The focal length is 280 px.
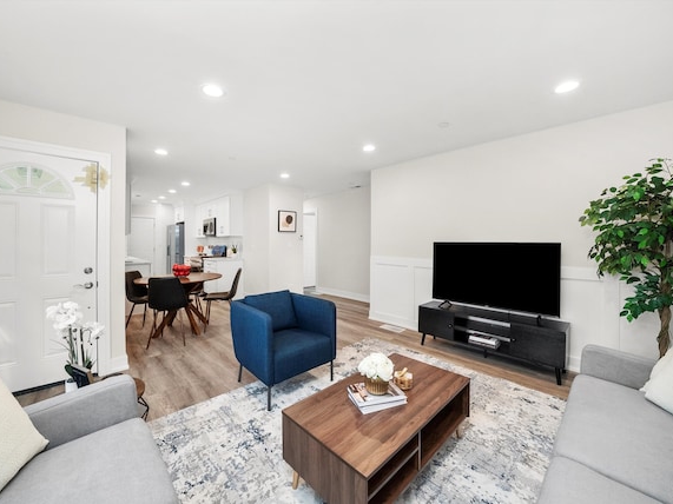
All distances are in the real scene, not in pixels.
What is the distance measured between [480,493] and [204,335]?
3.52 metres

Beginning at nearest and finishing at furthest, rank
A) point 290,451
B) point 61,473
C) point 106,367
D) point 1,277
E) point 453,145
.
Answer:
1. point 61,473
2. point 290,451
3. point 1,277
4. point 106,367
5. point 453,145

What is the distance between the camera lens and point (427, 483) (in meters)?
1.57

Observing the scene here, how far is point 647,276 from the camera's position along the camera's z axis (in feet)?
8.07

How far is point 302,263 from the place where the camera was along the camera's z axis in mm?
6124

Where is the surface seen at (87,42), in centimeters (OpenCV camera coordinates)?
(-153, -129, 164)

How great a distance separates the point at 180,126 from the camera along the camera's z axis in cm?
287

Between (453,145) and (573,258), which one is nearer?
(573,258)

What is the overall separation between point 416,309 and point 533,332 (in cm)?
153

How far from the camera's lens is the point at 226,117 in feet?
8.82

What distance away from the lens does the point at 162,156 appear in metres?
3.79

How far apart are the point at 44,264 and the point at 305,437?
9.18ft

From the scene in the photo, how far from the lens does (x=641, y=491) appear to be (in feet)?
3.53

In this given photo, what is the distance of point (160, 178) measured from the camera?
5.11m

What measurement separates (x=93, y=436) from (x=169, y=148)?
132 inches

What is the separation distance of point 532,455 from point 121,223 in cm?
388

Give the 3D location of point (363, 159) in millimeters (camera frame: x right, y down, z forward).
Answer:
(378, -1348, 4111)

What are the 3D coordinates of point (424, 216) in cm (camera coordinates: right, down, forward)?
(124, -51, 406)

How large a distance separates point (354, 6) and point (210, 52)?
0.96 m

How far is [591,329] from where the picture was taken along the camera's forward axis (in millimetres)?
2902

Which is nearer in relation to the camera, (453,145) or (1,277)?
(1,277)

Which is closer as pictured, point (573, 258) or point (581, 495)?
point (581, 495)

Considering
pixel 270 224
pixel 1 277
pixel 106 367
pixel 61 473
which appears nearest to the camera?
pixel 61 473
